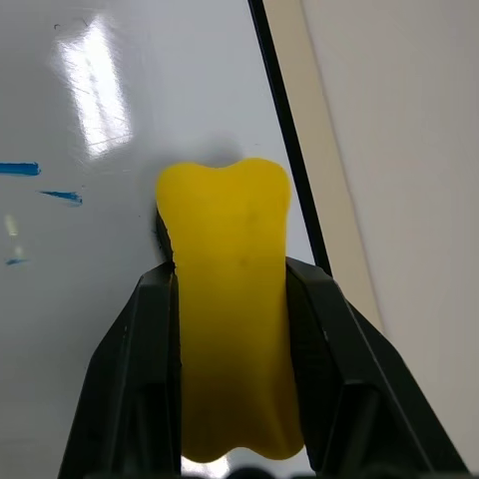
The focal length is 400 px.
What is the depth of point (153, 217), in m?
0.103
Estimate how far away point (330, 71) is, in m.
0.118
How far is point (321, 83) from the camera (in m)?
0.117
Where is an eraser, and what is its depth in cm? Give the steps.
Location: (230, 299)
Endpoints: (221, 168), (243, 446)
Span in the image = sqrt((243 - 221)^2 + (446 - 168)^2) = 279 px
Actual span ≈ 6.1 cm
Distance from the camera = focal length * actual span / span in the image = 400 * 6.1 / 279 = 8.7 cm
